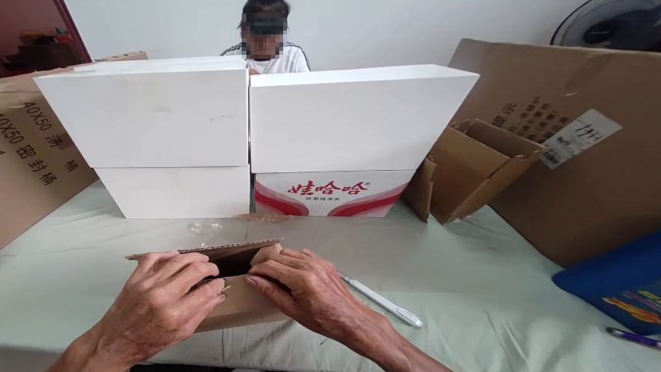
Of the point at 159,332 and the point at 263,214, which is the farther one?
the point at 263,214

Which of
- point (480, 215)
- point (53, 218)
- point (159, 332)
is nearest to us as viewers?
point (159, 332)

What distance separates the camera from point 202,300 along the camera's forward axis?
19.6 centimetres

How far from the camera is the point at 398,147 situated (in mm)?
566

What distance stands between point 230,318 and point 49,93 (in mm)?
540

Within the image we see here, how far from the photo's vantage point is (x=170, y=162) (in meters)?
0.441

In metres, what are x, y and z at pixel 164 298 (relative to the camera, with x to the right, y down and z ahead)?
(-0.134, 0.128, 0.168)

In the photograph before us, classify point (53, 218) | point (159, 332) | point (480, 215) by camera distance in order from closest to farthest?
point (159, 332) → point (53, 218) → point (480, 215)

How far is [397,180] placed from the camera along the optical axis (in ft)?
2.087

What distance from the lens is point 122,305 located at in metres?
0.165

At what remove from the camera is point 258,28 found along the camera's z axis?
1003 millimetres

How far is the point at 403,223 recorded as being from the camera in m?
0.737

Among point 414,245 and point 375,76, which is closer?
point 375,76

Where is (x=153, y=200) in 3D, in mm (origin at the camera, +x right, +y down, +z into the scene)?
(-428, 46, 508)

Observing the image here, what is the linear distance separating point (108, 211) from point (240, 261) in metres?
0.513

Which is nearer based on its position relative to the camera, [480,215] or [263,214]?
[263,214]

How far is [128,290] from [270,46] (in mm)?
1259

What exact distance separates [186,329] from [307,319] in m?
0.119

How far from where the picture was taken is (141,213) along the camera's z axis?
1.726ft

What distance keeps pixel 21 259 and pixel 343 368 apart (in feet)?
2.363

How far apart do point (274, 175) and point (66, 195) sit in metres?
0.668

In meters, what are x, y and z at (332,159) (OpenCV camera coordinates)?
(-0.002, -0.069, 0.557)

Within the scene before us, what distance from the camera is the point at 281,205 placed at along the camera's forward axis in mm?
641
